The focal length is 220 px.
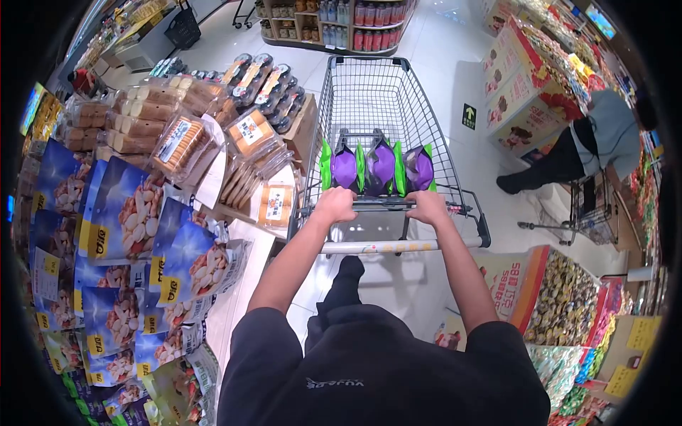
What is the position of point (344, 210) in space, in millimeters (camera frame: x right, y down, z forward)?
(3, -15, 508)

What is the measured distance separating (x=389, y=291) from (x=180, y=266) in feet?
4.03

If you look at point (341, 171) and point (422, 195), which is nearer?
point (422, 195)

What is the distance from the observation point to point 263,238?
647 mm

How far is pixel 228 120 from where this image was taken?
70.1 centimetres

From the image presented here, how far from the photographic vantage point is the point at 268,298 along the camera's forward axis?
0.33 m

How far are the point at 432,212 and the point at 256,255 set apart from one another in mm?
523

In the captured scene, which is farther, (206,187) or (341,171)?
(341,171)

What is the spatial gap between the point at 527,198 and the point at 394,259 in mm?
1250

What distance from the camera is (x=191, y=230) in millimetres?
361

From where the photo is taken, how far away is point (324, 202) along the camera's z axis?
50.6 centimetres

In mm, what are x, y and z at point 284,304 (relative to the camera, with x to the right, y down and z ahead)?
(-100, 150, 340)

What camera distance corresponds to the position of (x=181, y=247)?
0.35m

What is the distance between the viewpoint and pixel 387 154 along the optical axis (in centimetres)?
69.5

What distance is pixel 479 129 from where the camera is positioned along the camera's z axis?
1472 mm

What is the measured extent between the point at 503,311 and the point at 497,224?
3.170 ft

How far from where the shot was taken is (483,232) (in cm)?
48.9

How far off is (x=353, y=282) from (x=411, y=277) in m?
0.52

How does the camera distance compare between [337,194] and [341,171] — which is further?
[341,171]

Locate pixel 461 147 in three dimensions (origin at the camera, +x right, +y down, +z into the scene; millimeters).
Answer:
(962, -561, 1526)

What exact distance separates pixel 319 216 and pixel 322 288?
0.93 meters
